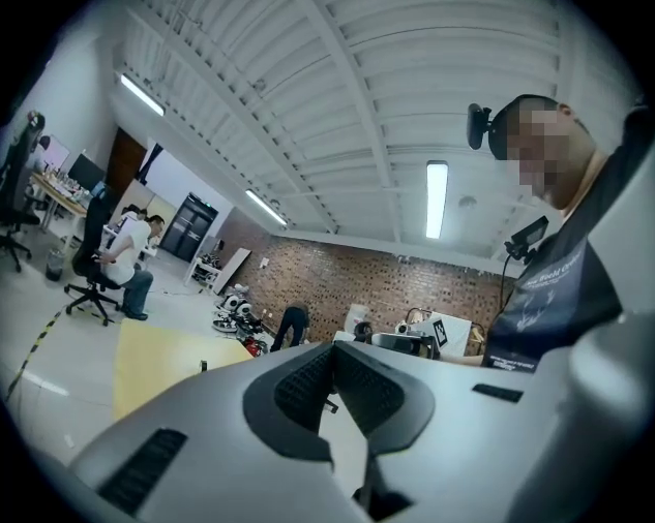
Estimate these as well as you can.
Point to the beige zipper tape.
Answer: This photo doesn't show any beige zipper tape.
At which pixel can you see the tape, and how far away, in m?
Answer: 202,365, 0.4 m
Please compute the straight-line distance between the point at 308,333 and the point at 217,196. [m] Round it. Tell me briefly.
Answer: The estimated distance from the point at 217,196 to the point at 308,333 is 7.9 m.
